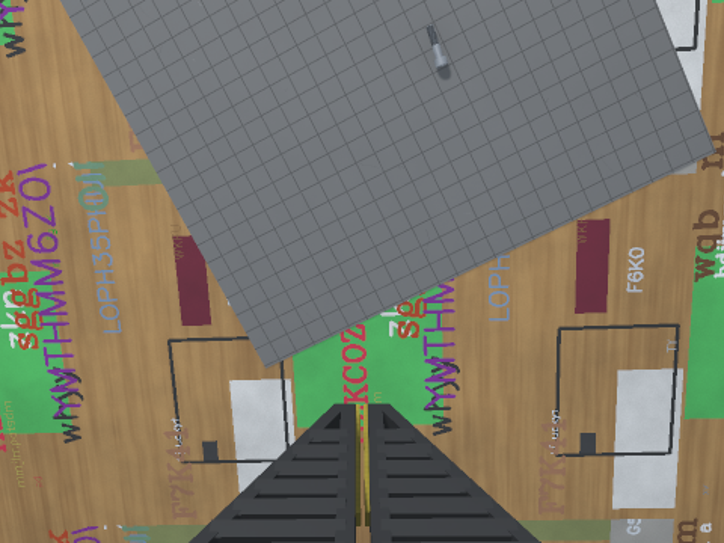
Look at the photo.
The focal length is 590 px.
**Question:** How far apart, point to point, are the point at x=230, y=264 and the point at x=122, y=522 (mm)? Tell me briefly.
**Answer:** About 215 mm apart.

**Question:** Which is farther out, the point at x=11, y=484 or the point at x=534, y=91? Answer in a sentence.
**Answer:** The point at x=11, y=484 is the more distant one.

**Question:** If you measured straight from the point at x=11, y=484 to the bolt @ x=436, y=47 with a ruler, what would you get (mm)? Tell me briefly.
**Answer:** Around 430 mm, point to point.

